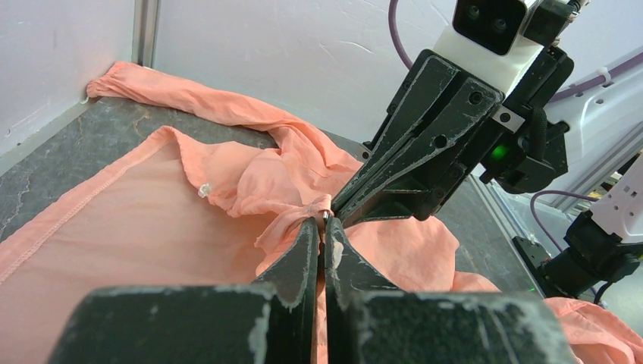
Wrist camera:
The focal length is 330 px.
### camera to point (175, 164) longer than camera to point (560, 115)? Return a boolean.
True

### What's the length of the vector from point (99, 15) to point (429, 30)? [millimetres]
521

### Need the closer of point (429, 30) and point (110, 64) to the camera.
point (110, 64)

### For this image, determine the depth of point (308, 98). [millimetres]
657

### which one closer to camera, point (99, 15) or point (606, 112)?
point (606, 112)

